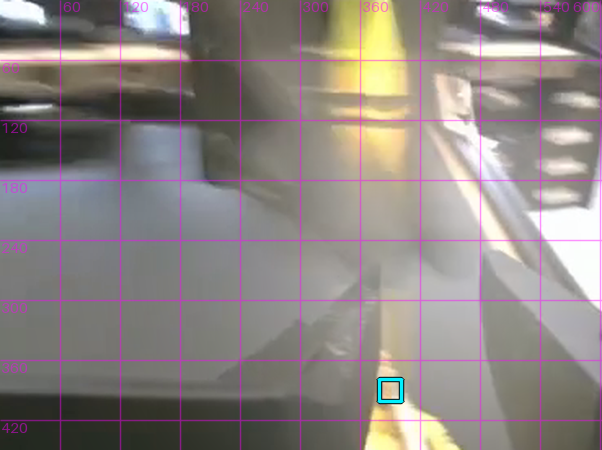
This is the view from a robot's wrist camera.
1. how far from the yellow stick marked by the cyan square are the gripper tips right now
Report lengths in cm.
Approximately 16 centimeters.
